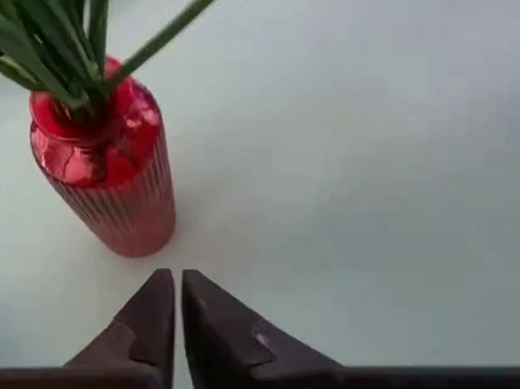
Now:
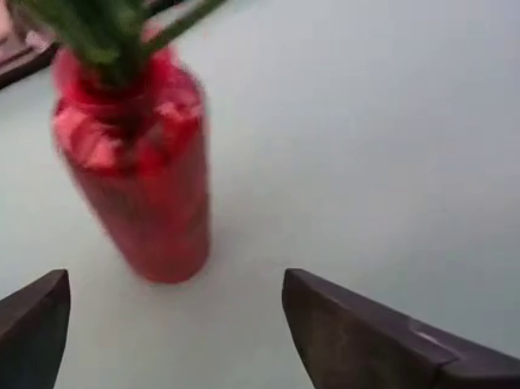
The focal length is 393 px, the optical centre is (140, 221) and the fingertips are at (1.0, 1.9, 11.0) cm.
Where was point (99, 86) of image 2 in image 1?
[71, 118]
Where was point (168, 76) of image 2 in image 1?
[130, 99]
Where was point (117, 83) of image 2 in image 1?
[88, 116]
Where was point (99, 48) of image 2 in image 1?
[74, 98]
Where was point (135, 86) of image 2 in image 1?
[102, 115]
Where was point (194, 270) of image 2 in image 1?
[163, 242]
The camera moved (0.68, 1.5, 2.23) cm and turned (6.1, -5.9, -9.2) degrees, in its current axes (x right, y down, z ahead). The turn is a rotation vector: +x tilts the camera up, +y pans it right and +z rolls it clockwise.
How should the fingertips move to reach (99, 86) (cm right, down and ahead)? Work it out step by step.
Same point in image 1: (71, 118)
Lens distortion: small
Without the rotation = (71, 118) rotated by (-6.1, 5.9, 9.2) degrees = (126, 156)
Parallax in y = 156 - 86 = 70 px
Pixels from centre = 156 - 221 = -65 px
Depth = (focal length * move down - pixels from centre * move ahead) / parallax = (393 * 1.5 - (-65) * 2.23) / 70 = (589.5 - (-144.95)) / 70 = 734.45 / 70 = 10.5 cm
Right of the camera = (x - centre x) * depth / focal length = (99 - 140) * 10.5 / 393 = -1.1 cm
Down from the camera = (y - centre y) * depth / focal length = (86 - 221) * 10.5 / 393 = -3.6 cm
Offset = (right, down, depth) - fingertips = (-1.1, -3.6, 10.5) - (1.0, 1.9, 11.0) = (-2.1, -5.5, -0.5) cm
Would the fingertips close on that exact spot? no
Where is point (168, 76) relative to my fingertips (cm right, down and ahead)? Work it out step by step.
Same point in image 1: (130, 99)
Lens distortion: small
Without the rotation = (130, 99) rotated by (-6.1, 5.9, 9.2) degrees = (186, 146)
Parallax in y = 146 - 76 = 70 px
Pixels from centre = 146 - 221 = -75 px
Depth = (focal length * move down - pixels from centre * move ahead) / parallax = (393 * 1.5 - (-75) * 2.23) / 70 = (589.5 - (-167.25)) / 70 = 756.75 / 70 = 10.8 cm
Right of the camera = (x - centre x) * depth / focal length = (168 - 140) * 10.8 / 393 = 0.8 cm
Down from the camera = (y - centre y) * depth / focal length = (76 - 221) * 10.8 / 393 = -4.0 cm
Offset = (right, down, depth) - fingertips = (0.8, -4.0, 10.8) - (1.0, 1.9, 11.0) = (-0.2, -5.9, -0.2) cm
Would the fingertips close on that exact spot? no
